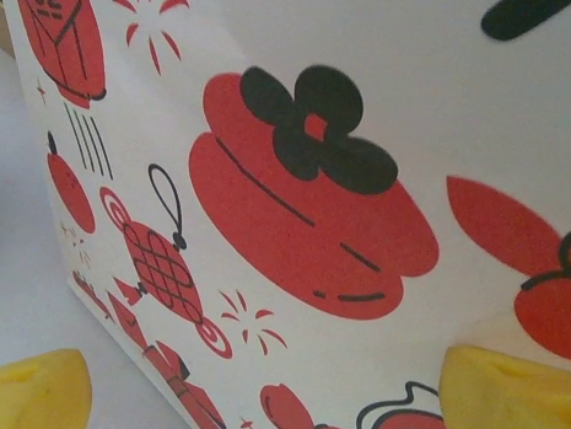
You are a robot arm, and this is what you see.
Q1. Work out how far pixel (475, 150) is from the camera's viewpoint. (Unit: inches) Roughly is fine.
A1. Around 3 inches.

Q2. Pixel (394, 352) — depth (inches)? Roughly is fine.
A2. About 4 inches.

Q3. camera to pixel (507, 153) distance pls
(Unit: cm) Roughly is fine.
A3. It's 7 centimeters away.

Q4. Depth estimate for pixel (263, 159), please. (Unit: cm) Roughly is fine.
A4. Somewhere near 10 centimeters.

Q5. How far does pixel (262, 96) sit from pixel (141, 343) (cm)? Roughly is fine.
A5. The distance is about 16 centimeters.

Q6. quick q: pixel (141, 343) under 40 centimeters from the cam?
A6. Yes.

